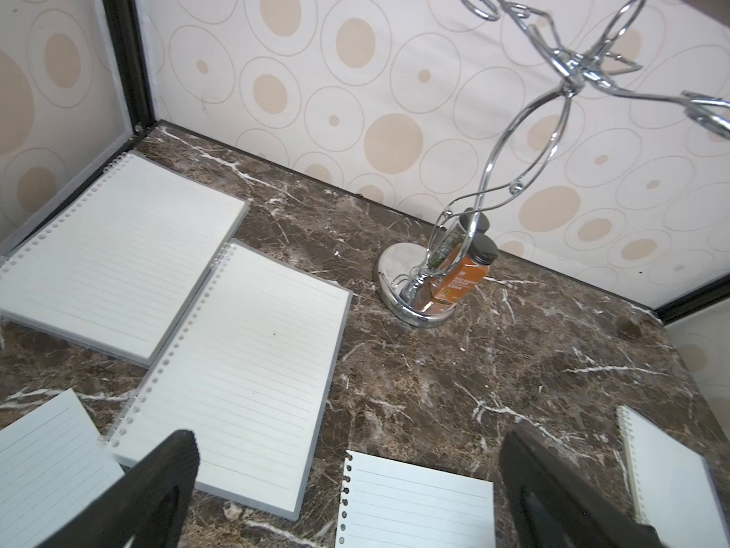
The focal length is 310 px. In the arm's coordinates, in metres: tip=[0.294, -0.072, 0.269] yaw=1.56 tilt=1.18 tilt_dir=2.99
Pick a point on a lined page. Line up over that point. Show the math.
Lined page: pixel (2, 495)
Where the gripper would land: (258, 508)
Offset right in the picture ≈ -0.197 m
Offset up in the picture ≈ 0.004 m
Picture right, in the arm's axes = (cos(yaw), sin(yaw)) = (cos(1.56), sin(1.56)) = (0.011, 1.000)
Picture up, in the arm's axes = (-sin(yaw), cos(yaw)) = (-1.000, 0.011)
Move = offset right * picture right + offset up * picture up = -0.197 * (0.011, 1.000) + 0.004 * (-1.000, 0.011) = (-0.006, -0.197) m
Target = tip + move = (0.294, -0.072) + (-0.006, -0.197) = (0.288, -0.269) m
Length of the move = sqrt((-0.006)^2 + (-0.197)^2) = 0.197 m
Lined up already (within 0.02 m)? 0.197 >= 0.02, so no
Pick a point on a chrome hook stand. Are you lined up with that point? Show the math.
Chrome hook stand: pixel (404, 272)
Where the gripper would land: (258, 508)
Offset right in the picture ≈ 0.173 m
Offset up in the picture ≈ 0.286 m
Picture right, in the arm's axes = (cos(yaw), sin(yaw)) = (cos(1.56), sin(1.56)) = (0.011, 1.000)
Picture up, in the arm's axes = (-sin(yaw), cos(yaw)) = (-1.000, 0.011)
Move = offset right * picture right + offset up * picture up = 0.173 * (0.011, 1.000) + 0.286 * (-1.000, 0.011) = (-0.284, 0.176) m
Target = tip + move = (0.294, -0.072) + (-0.284, 0.176) = (0.010, 0.104) m
Length of the move = sqrt((-0.284)^2 + 0.176^2) = 0.334 m
Lined up (within 0.02 m)? 0.334 >= 0.02, so no
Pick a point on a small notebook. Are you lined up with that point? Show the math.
Small notebook: pixel (407, 505)
Where the gripper would land: (258, 508)
Offset right in the picture ≈ 0.155 m
Offset up in the picture ≈ 0.006 m
Picture right, in the arm's axes = (cos(yaw), sin(yaw)) = (cos(1.56), sin(1.56)) = (0.011, 1.000)
Picture up, in the arm's axes = (-sin(yaw), cos(yaw)) = (-1.000, 0.011)
Move = offset right * picture right + offset up * picture up = 0.155 * (0.011, 1.000) + 0.006 * (-1.000, 0.011) = (-0.004, 0.155) m
Target = tip + move = (0.294, -0.072) + (-0.004, 0.155) = (0.290, 0.083) m
Length of the move = sqrt((-0.004)^2 + 0.155^2) = 0.155 m
Lined up (within 0.02 m)? 0.155 >= 0.02, so no
